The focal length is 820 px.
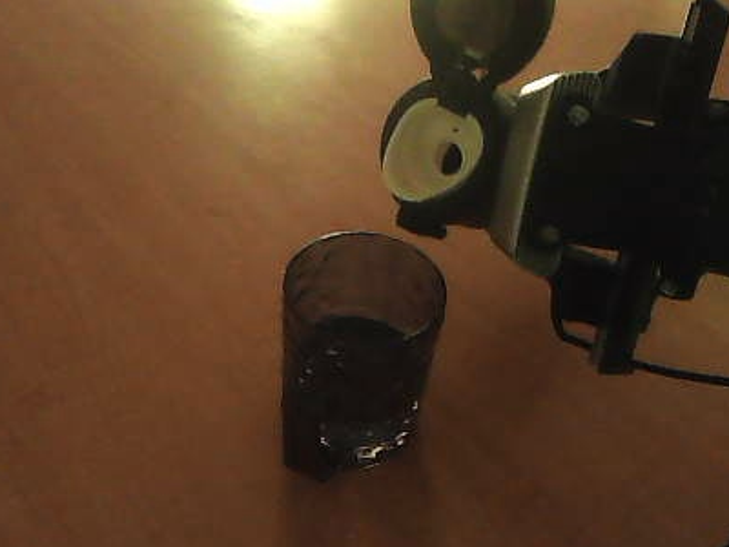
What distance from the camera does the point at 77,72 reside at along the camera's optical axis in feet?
2.288

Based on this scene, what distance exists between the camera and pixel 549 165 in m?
0.318

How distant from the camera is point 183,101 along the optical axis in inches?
26.66

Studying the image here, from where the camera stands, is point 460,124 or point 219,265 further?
point 219,265

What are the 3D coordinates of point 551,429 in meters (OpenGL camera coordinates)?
(0.104, -0.087, -0.459)

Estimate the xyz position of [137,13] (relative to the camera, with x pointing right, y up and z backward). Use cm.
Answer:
(-21.1, 24.1, -78.0)

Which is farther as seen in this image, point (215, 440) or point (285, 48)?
point (285, 48)

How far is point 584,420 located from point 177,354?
23.5 cm

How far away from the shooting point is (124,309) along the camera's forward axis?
1.648 ft

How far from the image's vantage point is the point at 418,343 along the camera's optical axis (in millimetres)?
372

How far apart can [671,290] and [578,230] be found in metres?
0.063

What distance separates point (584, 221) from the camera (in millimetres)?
329

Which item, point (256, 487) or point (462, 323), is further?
point (462, 323)

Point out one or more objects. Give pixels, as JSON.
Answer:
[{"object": "cup", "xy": [361, 336]}]

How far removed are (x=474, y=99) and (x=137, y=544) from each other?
25.5 centimetres

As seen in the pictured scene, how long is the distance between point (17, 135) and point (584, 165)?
0.461 meters

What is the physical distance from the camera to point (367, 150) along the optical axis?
2.123 ft

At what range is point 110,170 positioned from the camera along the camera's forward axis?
0.603m
